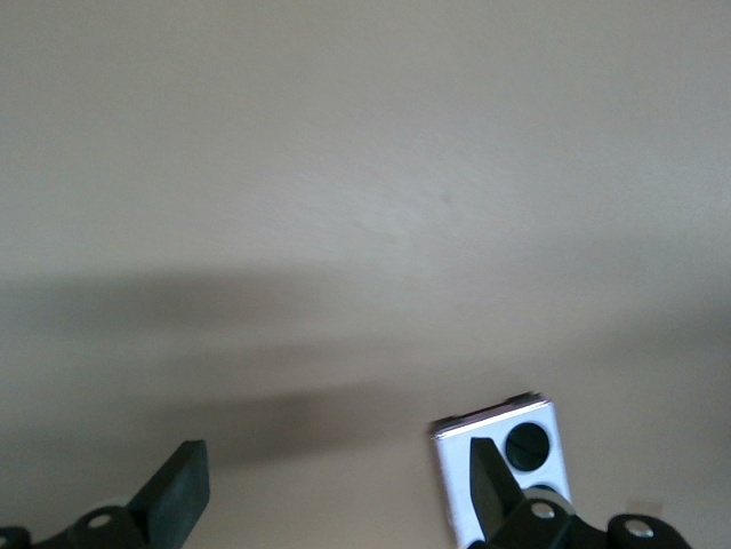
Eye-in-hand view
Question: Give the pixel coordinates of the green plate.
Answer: not visible

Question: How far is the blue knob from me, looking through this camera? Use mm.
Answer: no blue knob visible

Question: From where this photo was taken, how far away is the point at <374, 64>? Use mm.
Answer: 249 mm

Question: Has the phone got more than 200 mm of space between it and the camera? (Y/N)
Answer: Y

